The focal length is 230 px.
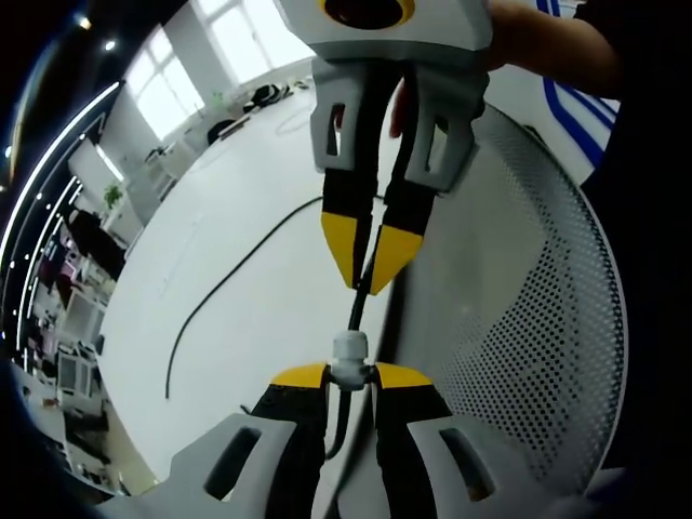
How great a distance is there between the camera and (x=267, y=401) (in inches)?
2.63

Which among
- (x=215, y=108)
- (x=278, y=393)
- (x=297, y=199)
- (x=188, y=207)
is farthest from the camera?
(x=215, y=108)

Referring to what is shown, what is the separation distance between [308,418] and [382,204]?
1.263ft

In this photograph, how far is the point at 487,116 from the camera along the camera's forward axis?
0.146 metres

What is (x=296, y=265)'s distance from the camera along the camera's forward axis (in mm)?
384

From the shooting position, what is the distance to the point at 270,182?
56.3 cm

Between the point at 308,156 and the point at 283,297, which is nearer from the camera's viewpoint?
the point at 283,297

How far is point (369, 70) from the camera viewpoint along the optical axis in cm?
7.7

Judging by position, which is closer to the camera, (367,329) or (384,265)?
(384,265)

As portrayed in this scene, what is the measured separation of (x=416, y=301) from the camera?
289 mm

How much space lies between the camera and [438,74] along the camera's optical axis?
0.065 m

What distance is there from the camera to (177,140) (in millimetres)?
2521

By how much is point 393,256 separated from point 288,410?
3.22 inches

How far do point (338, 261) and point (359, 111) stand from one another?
3.05 inches

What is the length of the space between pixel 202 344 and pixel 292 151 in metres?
0.577

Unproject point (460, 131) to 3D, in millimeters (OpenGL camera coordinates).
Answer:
(45, 53, -74)

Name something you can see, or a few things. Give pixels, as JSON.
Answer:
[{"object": "thin black round cable", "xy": [359, 308]}, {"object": "small white plastic cable gland", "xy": [350, 360]}]

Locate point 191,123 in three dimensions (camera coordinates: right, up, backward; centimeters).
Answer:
(-228.5, 199.9, -228.4)
